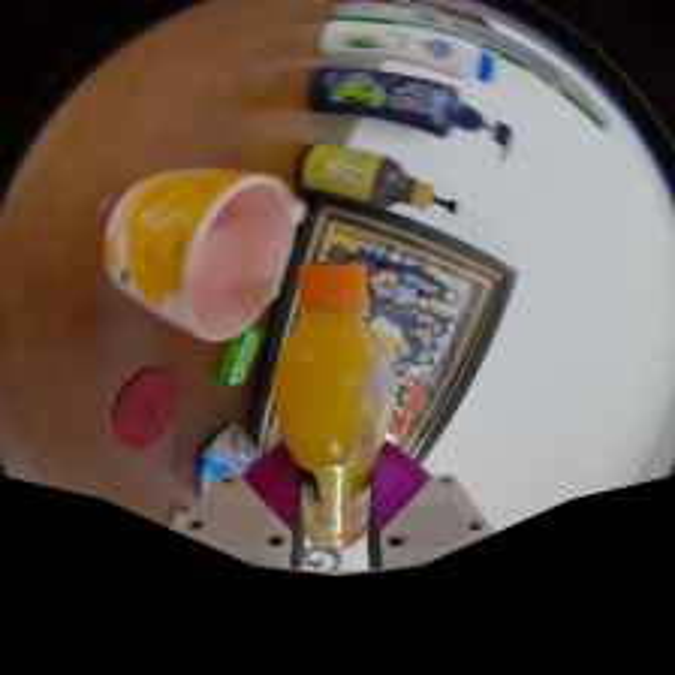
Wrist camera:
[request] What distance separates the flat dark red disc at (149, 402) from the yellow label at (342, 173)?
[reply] Best guess: 0.326 m.
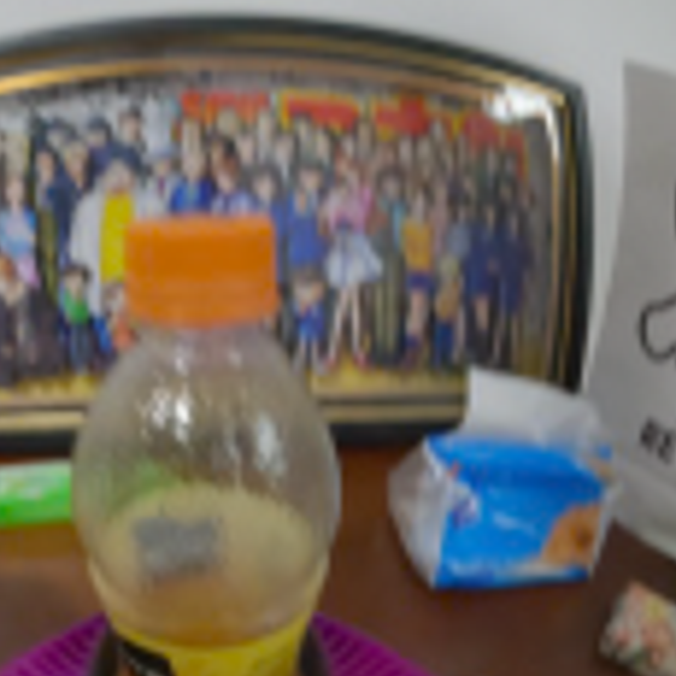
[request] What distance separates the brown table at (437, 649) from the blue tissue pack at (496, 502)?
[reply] Best guess: 0.095 m.
